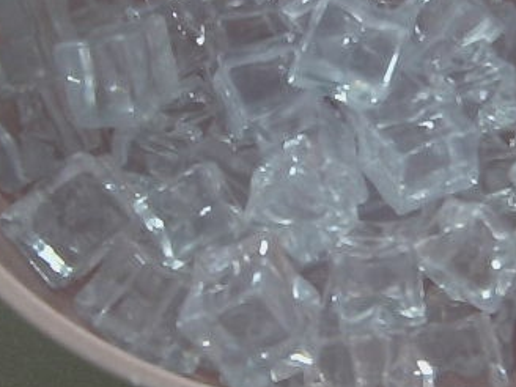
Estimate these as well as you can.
1. how wide is the ice located at x=250, y=309, more than 6 cm? (Y/N)
N
2. Need depth of the ice located at x=250, y=309 from the camera. Report lengths in cm. Number only.
15.9
